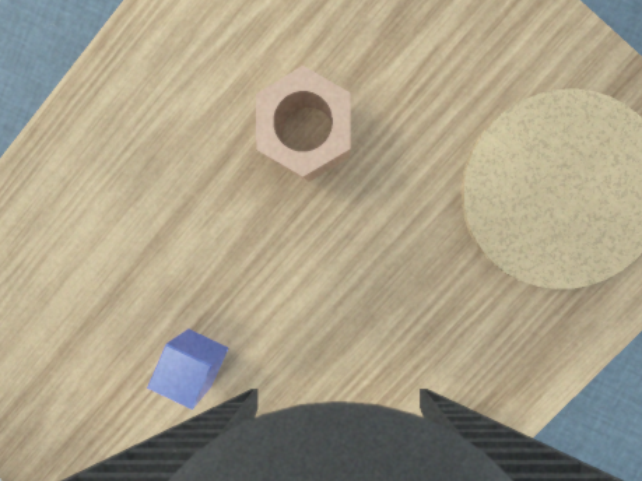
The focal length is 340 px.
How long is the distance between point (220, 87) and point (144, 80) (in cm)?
3.6

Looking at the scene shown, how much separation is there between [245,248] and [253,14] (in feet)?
0.354

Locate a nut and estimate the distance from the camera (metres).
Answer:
(297, 98), 0.147 metres

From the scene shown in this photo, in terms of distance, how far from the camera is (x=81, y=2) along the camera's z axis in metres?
0.167

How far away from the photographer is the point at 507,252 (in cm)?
15.3

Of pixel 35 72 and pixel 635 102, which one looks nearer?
pixel 635 102

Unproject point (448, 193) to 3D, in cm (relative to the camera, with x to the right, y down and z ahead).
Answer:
(5.9, -2.2, 15.7)

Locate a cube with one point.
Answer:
(188,368)

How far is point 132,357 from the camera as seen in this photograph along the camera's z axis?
173 millimetres

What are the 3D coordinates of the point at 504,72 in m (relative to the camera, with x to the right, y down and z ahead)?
(0.083, -0.076, 0.153)

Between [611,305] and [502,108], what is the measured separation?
0.104 metres

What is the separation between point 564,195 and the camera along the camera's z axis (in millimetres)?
150

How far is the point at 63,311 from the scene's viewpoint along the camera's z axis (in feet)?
0.574

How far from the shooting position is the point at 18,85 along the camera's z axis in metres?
0.171

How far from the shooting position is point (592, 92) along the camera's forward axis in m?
0.147

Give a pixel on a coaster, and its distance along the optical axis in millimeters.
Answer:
(565, 189), 149 millimeters

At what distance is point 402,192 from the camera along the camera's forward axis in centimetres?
15.9

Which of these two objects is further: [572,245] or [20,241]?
[20,241]

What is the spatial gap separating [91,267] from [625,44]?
0.878ft
